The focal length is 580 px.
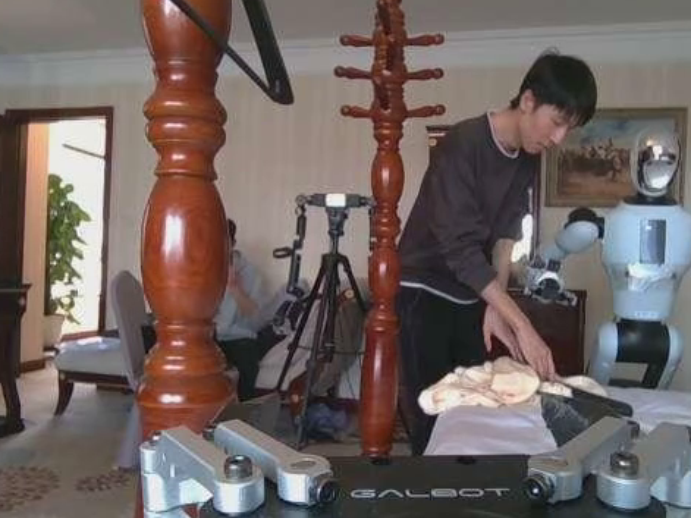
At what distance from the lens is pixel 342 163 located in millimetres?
3963

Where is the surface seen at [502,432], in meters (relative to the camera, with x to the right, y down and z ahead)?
(0.319, 0.351, 1.145)

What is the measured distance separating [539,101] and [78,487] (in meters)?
2.319

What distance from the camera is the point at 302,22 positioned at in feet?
12.216

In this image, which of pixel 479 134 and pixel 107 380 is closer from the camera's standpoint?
pixel 479 134

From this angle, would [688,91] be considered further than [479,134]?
Yes

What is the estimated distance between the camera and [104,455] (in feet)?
9.342

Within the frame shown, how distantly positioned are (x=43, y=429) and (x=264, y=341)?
1.289 metres

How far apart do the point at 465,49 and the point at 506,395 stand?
9.651 ft

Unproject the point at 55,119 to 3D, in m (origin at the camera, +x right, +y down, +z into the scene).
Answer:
(-2.205, -1.060, 4.557)

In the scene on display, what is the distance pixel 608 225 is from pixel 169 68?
1.685m

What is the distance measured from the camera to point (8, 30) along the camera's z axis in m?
4.136

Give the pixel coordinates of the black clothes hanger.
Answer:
(264, 46)

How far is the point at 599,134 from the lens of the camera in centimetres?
350.9

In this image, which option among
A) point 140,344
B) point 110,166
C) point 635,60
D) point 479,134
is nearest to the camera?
point 479,134

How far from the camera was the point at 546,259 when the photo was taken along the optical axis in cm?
195.0

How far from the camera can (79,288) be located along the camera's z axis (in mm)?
4904

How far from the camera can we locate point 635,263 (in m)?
1.782
